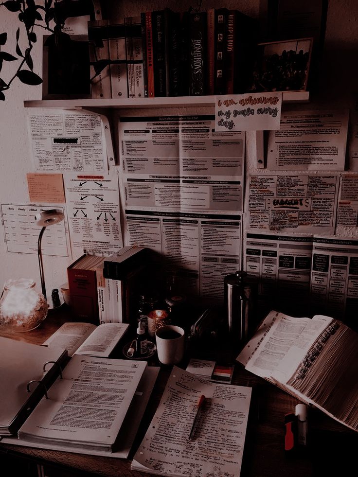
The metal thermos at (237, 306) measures 0.07m across.
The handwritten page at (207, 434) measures 0.25m across.
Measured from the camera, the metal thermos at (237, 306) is 1.60m away.
